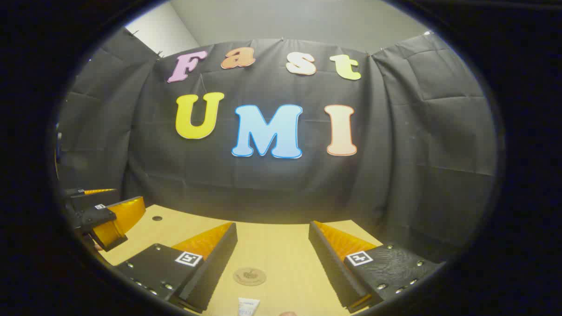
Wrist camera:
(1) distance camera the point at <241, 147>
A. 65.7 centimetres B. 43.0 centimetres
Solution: A
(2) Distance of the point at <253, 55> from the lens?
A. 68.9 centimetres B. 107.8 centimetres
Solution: A
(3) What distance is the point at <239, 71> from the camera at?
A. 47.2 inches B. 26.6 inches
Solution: B
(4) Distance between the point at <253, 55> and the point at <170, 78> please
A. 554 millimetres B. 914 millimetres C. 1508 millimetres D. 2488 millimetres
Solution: A
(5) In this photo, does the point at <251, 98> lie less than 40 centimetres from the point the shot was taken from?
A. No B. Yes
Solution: A
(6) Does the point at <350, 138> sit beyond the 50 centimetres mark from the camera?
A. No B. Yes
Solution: B
